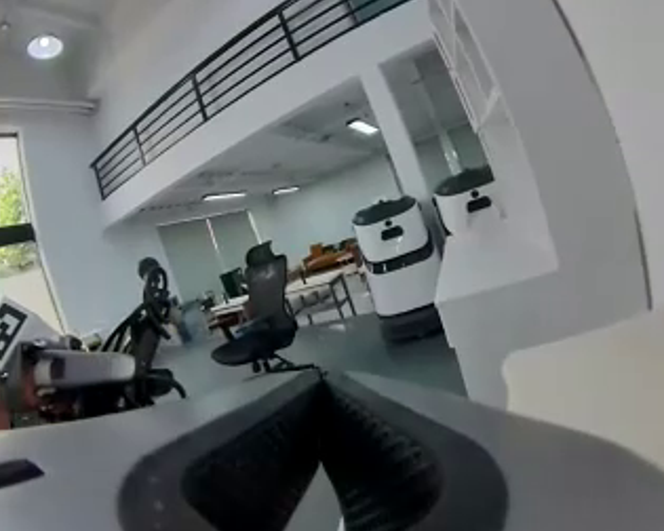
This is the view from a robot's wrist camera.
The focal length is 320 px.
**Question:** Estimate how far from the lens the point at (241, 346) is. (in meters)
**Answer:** about 2.25 m

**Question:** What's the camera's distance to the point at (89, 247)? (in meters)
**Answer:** about 4.88 m

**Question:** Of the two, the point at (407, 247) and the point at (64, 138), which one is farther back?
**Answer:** the point at (64, 138)

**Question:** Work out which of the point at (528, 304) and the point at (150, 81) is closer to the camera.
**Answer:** the point at (528, 304)

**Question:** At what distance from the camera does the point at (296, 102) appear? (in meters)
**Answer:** about 3.12 m

